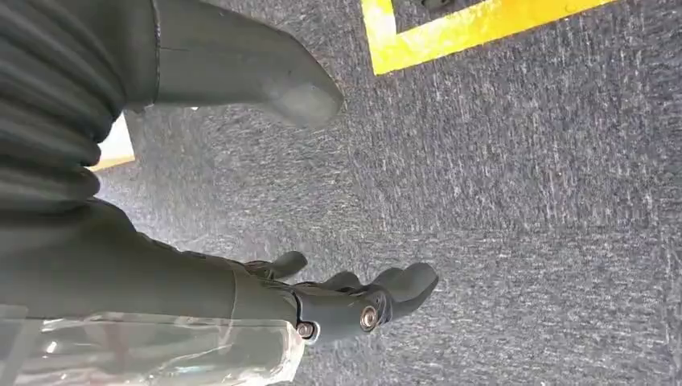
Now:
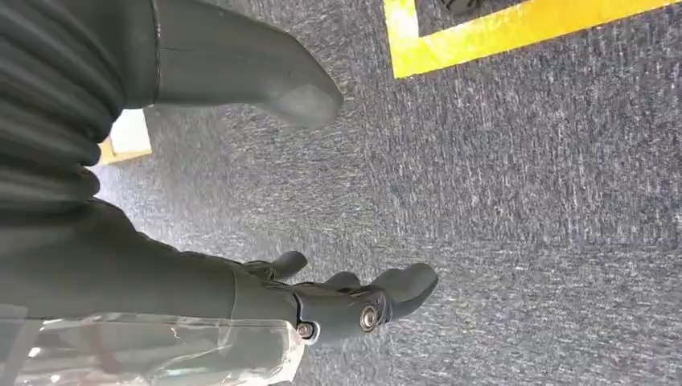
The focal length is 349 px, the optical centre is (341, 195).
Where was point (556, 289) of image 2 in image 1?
[538, 273]
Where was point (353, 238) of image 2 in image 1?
[340, 235]
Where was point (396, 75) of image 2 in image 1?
[376, 72]
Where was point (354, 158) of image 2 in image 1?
[338, 156]
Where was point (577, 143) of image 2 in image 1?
[551, 131]
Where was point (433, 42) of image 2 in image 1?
[410, 38]
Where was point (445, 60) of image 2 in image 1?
[422, 56]
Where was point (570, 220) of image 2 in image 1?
[548, 206]
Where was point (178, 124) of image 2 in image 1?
[160, 129]
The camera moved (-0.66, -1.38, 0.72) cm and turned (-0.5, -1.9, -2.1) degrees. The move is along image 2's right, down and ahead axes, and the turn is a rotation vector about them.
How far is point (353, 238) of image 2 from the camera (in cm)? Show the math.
Match in image 1: (340, 235)
Lens distortion: small
Corrected for the turn = (340, 235) rotated by (0.5, 1.9, 2.1) degrees = (350, 232)
Shift in y = 232 - 238 = -6 px, too small to triangulate
Depth ≈ 80.5 cm
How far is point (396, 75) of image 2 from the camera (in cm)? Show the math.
Match in image 1: (376, 72)
Lens distortion: small
Corrected for the turn = (376, 72) rotated by (0.5, 1.9, 2.1) degrees = (392, 70)
Shift in y = 70 - 75 = -5 px, too small to triangulate
Depth ≈ 65.5 cm
